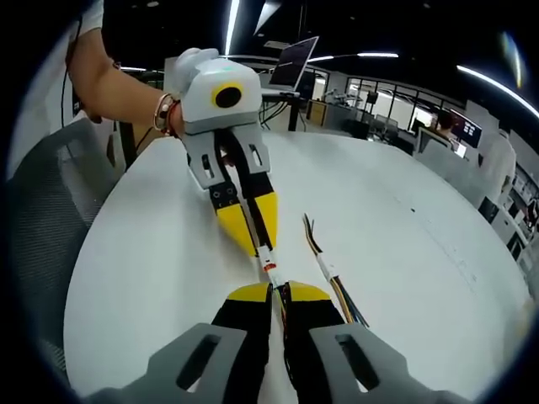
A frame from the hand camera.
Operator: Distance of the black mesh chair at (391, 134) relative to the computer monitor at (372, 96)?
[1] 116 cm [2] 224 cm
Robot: 1
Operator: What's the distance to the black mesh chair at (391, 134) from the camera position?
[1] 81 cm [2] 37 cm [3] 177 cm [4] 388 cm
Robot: 4
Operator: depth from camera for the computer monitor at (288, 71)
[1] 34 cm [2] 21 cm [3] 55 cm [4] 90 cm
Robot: 3
